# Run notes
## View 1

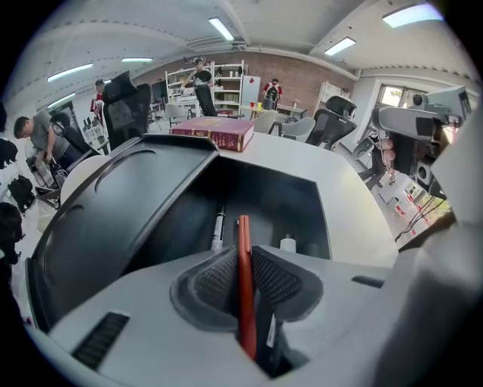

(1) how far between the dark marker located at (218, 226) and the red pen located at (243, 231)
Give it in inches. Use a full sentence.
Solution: distance from the dark marker located at (218, 226) to the red pen located at (243, 231) is roughly 1 inch
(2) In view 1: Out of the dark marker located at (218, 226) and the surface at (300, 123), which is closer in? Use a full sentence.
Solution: When the dark marker located at (218, 226) and the surface at (300, 123) are compared by distance to the camera, the closer is the dark marker located at (218, 226).
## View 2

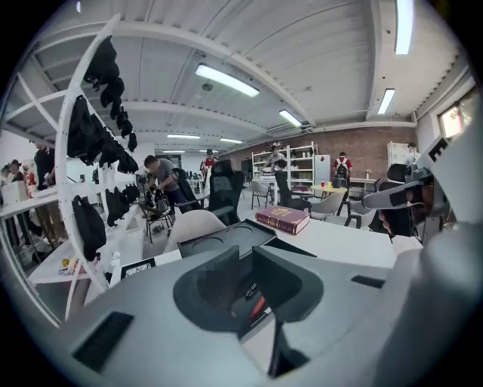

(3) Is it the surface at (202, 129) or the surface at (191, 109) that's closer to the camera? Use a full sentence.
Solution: Comparing how far the surface at (202, 129) and the surface at (191, 109) are from the camera, the nearer is the surface at (191, 109).
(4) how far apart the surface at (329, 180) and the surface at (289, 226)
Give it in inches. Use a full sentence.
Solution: The actual distance between the surface at (329, 180) and the surface at (289, 226) is close to 160 inches.
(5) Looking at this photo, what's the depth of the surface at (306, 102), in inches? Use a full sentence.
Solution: Along the camera's viewing axis, the surface at (306, 102) is 94 inches out.
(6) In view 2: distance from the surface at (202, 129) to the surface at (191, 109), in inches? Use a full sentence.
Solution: The surface at (202, 129) and the surface at (191, 109) are 57 inches apart.
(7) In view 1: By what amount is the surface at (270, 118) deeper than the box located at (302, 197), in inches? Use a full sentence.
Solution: Seen from the camera, the surface at (270, 118) lies further off than the box located at (302, 197) by about 39 inches.
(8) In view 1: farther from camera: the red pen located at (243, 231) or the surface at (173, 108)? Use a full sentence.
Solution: In terms of distance to the camera, between the red pen located at (243, 231) and the surface at (173, 108) the larger belongs to the surface at (173, 108).
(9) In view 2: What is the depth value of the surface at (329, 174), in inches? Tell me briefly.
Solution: The surface at (329, 174) is at a depth of 132 inches.
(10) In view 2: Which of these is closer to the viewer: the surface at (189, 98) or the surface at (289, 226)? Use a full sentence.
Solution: The surface at (189, 98) and the surface at (289, 226) differ in depth, and the closer of them is the surface at (289, 226).
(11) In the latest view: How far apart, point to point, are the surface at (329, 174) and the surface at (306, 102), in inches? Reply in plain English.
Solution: Straight-line distance, the surface at (329, 174) to the surface at (306, 102): 94 inches.
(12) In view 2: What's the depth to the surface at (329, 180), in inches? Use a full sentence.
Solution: The camera sees the surface at (329, 180) at a depth of 132 inches.
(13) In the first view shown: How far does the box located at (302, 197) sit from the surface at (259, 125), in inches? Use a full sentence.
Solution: The vector from the surface at (259, 125) to the box located at (302, 197) has a length of 48 inches.
